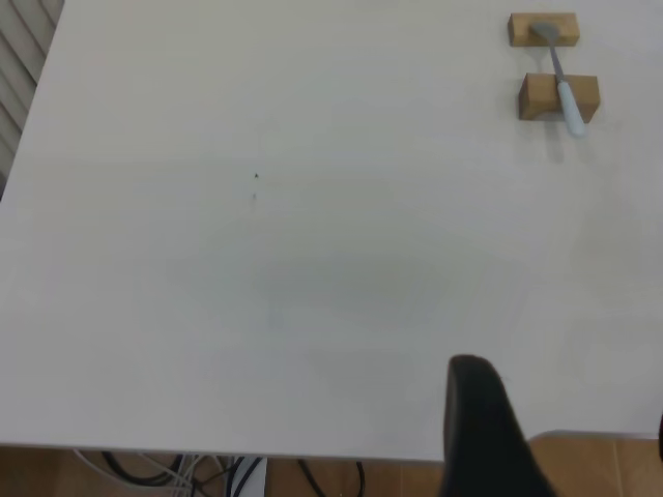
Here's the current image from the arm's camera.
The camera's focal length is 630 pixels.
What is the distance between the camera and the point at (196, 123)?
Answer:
around 586mm
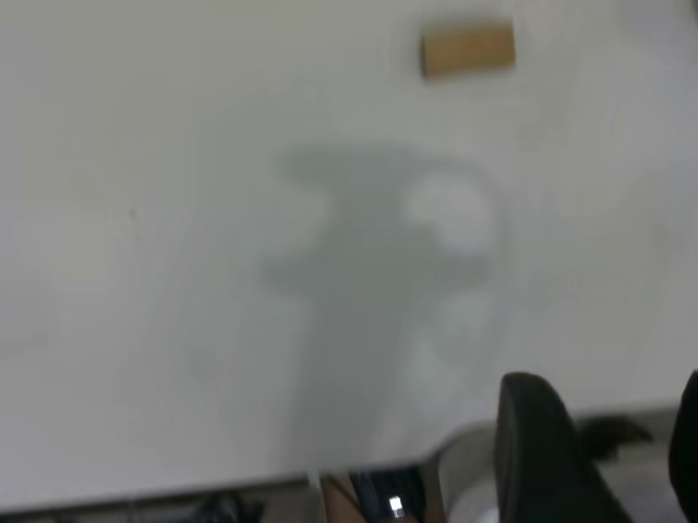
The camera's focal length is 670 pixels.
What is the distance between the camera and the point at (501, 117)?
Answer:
around 496mm
